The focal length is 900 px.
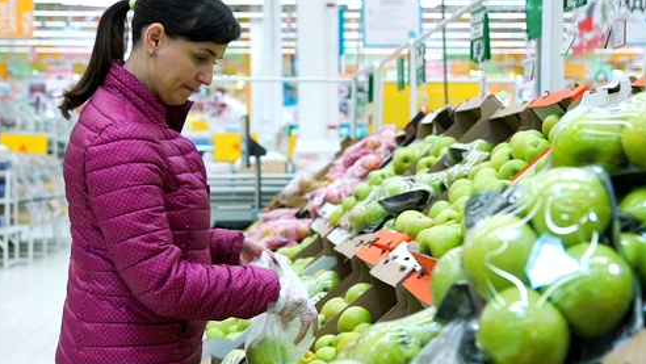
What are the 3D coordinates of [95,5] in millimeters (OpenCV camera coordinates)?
(-5559, -4294, 21920)

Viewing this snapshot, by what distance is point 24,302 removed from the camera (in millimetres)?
7800

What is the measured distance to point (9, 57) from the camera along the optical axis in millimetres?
26945

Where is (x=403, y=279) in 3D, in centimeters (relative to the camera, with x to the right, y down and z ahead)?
(19, 23, 217)

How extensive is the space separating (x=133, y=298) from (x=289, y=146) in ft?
36.4

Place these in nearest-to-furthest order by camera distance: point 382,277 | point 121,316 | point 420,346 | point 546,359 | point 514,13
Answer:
point 546,359
point 420,346
point 121,316
point 382,277
point 514,13

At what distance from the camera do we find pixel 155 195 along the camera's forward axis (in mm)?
1717

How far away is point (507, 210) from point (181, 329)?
839 millimetres

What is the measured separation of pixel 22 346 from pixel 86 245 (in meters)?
4.67

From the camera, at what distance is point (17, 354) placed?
590 cm

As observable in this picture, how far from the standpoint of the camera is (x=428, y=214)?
9.45 ft

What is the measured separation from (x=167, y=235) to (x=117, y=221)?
3.8 inches

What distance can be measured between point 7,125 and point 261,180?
39.4 ft

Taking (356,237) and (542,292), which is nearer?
(542,292)

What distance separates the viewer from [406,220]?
2.79m

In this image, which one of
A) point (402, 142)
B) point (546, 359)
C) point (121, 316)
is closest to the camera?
point (546, 359)

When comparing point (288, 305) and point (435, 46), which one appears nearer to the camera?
point (288, 305)

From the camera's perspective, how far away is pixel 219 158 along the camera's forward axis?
9620mm

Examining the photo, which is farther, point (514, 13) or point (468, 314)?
point (514, 13)

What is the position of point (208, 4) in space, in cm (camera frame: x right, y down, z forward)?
(-23, -36, 184)

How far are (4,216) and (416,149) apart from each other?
718 centimetres

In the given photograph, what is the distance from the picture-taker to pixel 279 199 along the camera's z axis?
21.1ft

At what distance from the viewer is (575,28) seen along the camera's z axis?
298 centimetres
